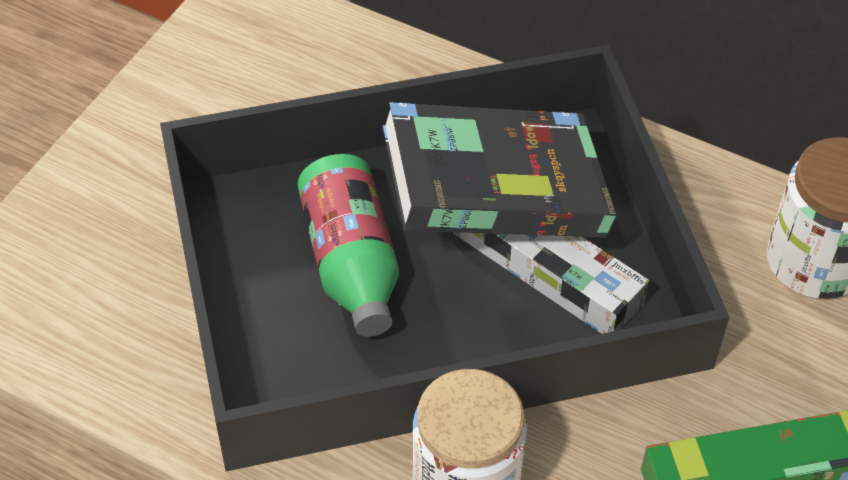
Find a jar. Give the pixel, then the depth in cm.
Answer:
(469, 429), 105.4 cm

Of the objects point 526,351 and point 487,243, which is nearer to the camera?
point 526,351

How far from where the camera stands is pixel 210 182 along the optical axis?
52.24 inches

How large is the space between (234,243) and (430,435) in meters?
0.32

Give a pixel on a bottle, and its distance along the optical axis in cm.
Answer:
(350, 239), 121.1 cm

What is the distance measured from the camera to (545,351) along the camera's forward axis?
113.8 centimetres

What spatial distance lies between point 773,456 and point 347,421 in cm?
32.2

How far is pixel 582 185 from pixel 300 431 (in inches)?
11.95

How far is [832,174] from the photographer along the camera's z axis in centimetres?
118.9

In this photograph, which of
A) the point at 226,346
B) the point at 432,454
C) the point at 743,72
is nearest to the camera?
the point at 432,454

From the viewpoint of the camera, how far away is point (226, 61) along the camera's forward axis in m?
1.42

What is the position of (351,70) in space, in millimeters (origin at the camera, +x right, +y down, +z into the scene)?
(-68, -160, 1414)

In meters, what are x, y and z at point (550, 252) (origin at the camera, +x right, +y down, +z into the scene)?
(0.104, 0.010, 1.237)

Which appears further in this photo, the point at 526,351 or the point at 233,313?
the point at 233,313

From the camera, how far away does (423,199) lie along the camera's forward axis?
3.827 ft

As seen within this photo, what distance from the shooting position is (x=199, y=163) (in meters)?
1.31

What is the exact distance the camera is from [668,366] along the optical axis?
119.7 cm

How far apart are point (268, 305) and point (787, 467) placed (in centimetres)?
43.6

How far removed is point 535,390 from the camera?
1175mm
